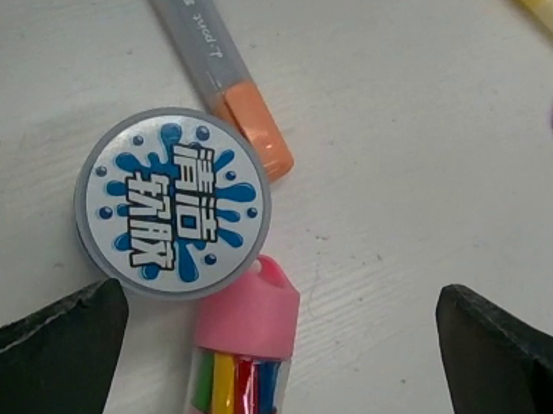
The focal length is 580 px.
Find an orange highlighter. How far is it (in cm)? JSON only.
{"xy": [215, 50], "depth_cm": 25.2}
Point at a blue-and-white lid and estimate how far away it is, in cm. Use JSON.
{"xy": [174, 201], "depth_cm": 18.9}
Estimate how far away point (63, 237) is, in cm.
24.0
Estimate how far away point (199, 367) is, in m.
0.232
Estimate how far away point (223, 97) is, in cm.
25.2
